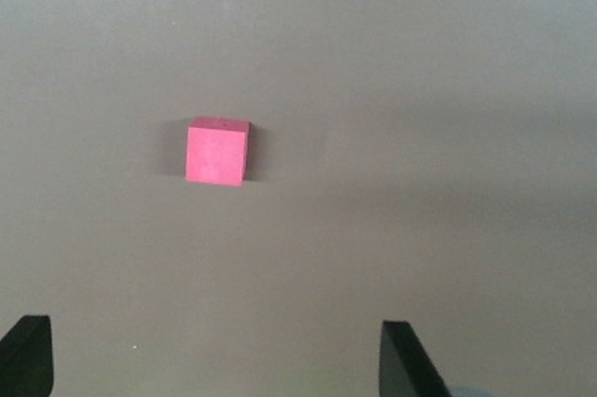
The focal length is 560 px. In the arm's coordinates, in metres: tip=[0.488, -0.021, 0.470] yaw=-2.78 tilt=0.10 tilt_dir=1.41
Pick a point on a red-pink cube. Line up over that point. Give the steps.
Red-pink cube: pixel (216, 141)
Going straight down, the gripper lands at: (264, 122)
Error right in the image ≈ -0.048 m
Error up in the image ≈ -0.012 m
Image right, in the arm's axes = (cos(yaw), sin(yaw)) = (cos(-2.78), sin(-2.78)) = (-0.935, -0.354)
Image up, in the arm's axes = (-sin(yaw), cos(yaw)) = (0.354, -0.935)
Move = error right · image right + error up · image up = -0.048 · (-0.935, -0.354) + (-0.012) · (0.354, -0.935) = (0.041, 0.028) m
Goal = tip + move = (0.488, -0.021) + (0.041, 0.028) = (0.529, 0.007) m
Length of the move = √(0.041² + 0.028²) = 0.050 m
Lined up to begin with (within 0.02 m)? 0.050 ≥ 0.02, so no
